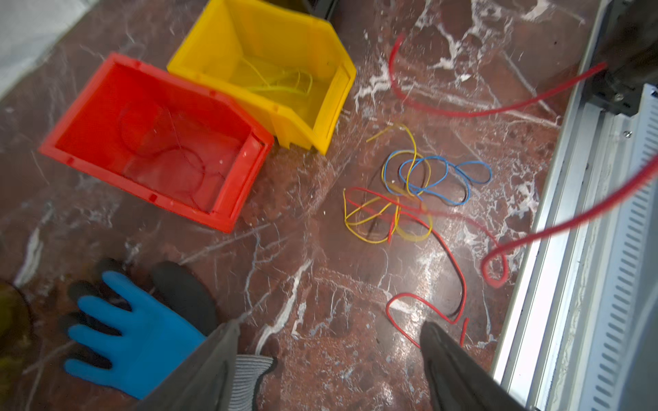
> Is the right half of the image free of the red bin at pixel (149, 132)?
yes
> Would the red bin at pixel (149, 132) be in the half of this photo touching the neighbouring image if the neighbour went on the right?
no
